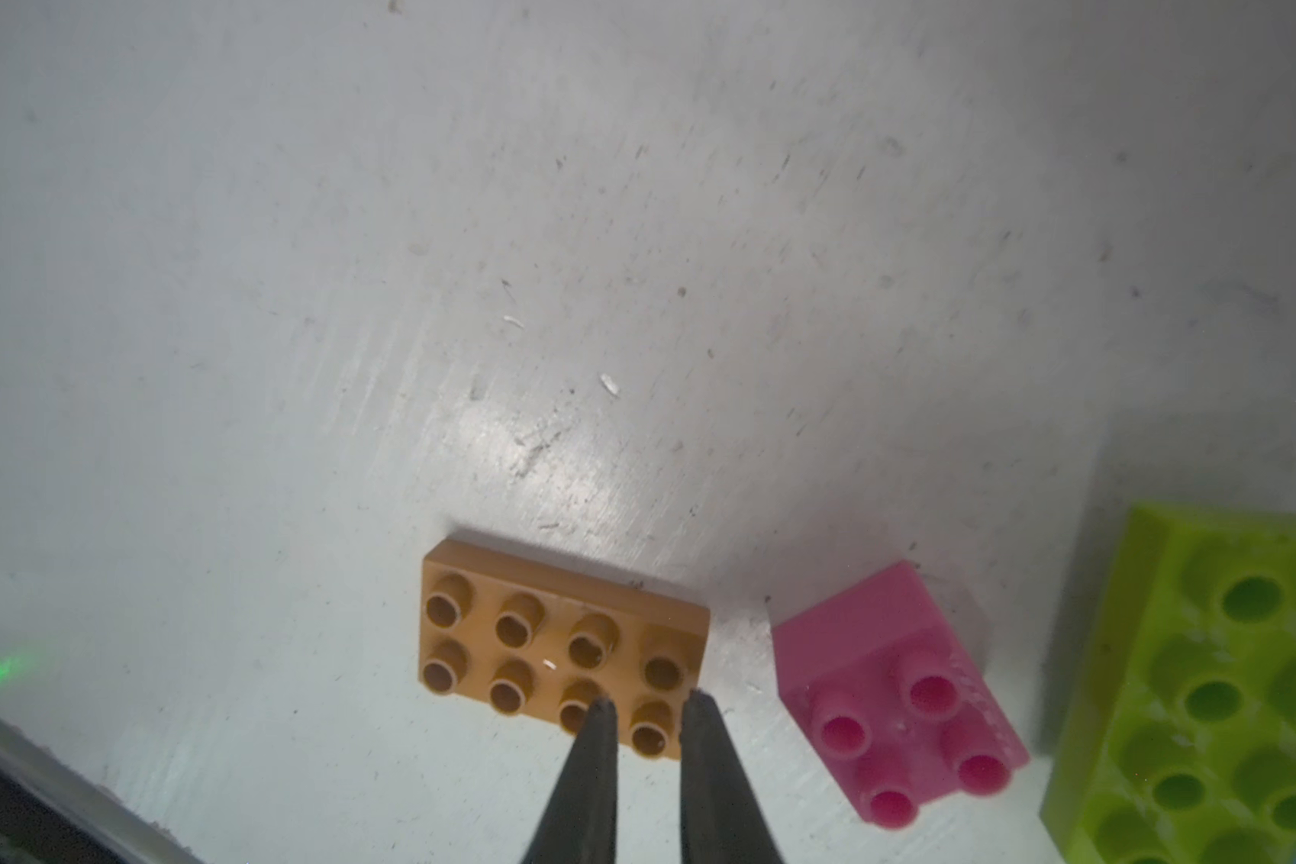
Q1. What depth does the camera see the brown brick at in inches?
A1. 4.4 in

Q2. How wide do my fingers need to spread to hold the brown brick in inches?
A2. 1.3 in

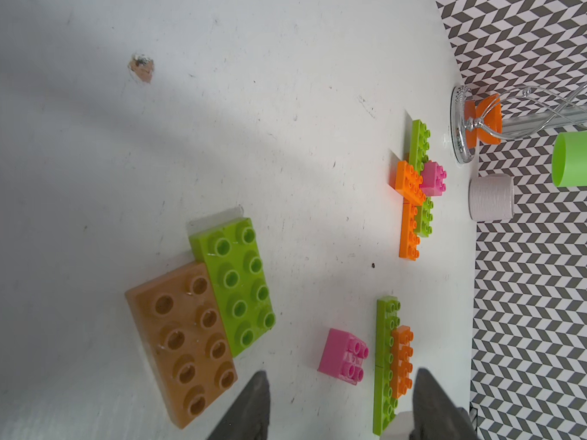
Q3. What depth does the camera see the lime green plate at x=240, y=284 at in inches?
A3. 6.2 in

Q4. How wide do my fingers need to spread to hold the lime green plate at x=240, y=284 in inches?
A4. 1.2 in

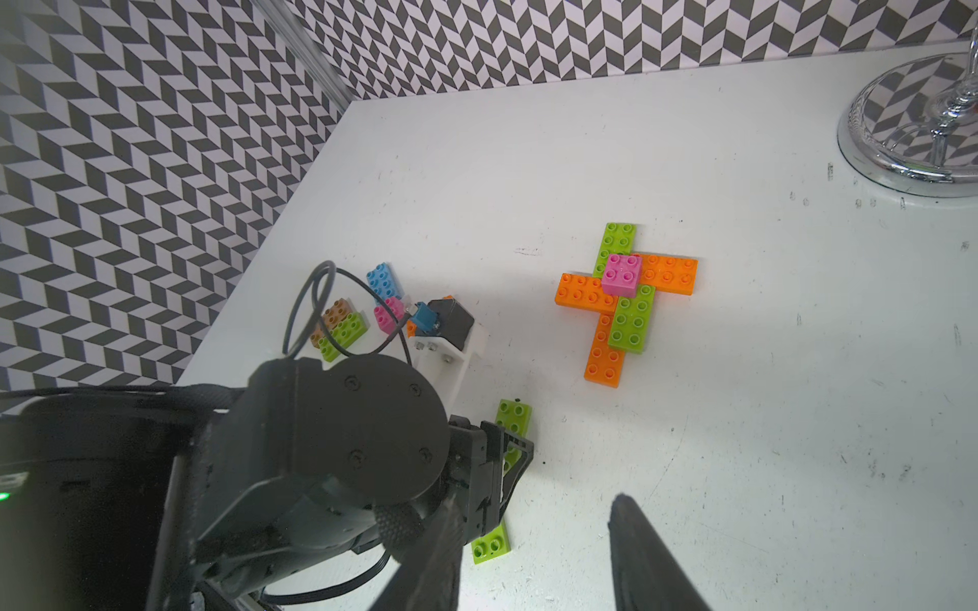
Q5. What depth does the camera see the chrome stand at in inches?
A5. 10.9 in

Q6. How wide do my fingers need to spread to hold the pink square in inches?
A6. 1.3 in

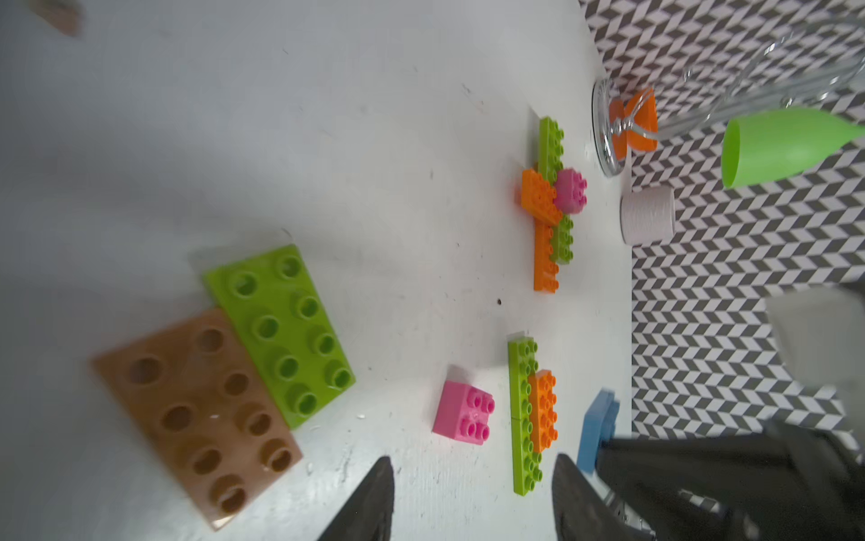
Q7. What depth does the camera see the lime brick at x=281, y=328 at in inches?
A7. 4.6 in

